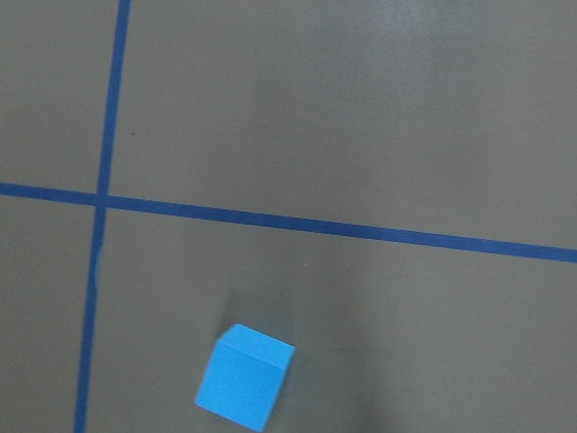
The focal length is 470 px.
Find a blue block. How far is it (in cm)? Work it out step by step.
Location: (248, 362)
Edges: (226, 417), (262, 333)
Size in the image = sqrt((262 - 226)^2 + (417 - 333)^2) = 91 px
Actual size: about 6.5 cm
Depth = focal length * actual size / size in the image = 470 * 6.5 / 91 = 33.6 cm
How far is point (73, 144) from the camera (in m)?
0.386
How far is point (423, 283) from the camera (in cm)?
36.2
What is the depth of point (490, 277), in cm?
35.8
